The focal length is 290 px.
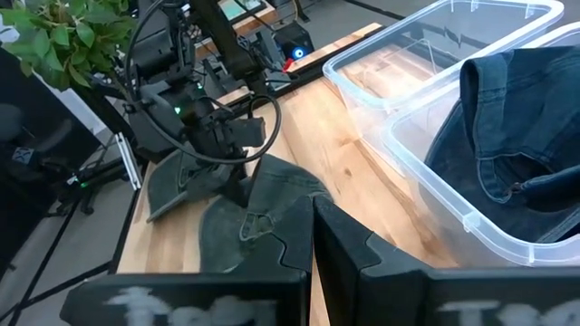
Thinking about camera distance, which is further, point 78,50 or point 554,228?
point 78,50

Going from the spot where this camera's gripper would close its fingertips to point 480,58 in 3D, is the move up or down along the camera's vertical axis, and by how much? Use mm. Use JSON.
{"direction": "up", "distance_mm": 115}

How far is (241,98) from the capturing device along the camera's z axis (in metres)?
0.829

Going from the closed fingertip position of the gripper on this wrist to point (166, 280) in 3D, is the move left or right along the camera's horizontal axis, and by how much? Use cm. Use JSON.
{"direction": "left", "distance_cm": 2.5}

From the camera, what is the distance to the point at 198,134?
39.4cm

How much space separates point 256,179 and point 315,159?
5.11 inches

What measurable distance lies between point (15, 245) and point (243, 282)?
330.6 centimetres

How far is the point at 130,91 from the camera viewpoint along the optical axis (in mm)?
330

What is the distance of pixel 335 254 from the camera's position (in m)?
0.075

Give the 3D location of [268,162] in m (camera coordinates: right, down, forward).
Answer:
(-0.032, 0.003, 0.477)

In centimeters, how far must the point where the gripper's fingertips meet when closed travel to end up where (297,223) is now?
2.9

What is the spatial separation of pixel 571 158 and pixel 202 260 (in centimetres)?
45.3

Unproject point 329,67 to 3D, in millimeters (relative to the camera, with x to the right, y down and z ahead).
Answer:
(63, -144, 452)

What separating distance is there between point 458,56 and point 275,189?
39.9 centimetres

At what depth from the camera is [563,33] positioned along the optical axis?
300 mm

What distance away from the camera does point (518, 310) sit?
0.035 meters

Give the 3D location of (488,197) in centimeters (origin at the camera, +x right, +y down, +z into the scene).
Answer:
(19.9, 3.7, 29.1)

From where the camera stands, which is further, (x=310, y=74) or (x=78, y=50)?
(x=310, y=74)

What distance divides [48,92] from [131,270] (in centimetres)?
310.1

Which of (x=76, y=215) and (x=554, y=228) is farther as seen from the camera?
(x=76, y=215)

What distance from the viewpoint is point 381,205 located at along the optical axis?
414mm

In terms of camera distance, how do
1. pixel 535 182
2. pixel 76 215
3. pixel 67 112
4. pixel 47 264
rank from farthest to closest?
pixel 67 112 > pixel 76 215 > pixel 47 264 > pixel 535 182

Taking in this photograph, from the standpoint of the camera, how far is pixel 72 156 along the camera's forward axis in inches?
108.97

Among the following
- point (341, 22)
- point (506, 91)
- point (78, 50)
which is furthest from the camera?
point (341, 22)

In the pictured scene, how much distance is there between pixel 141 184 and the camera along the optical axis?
732 millimetres

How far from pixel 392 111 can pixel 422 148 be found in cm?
5.8

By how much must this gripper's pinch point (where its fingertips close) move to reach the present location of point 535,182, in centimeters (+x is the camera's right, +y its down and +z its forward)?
(19.3, -0.1, 13.0)
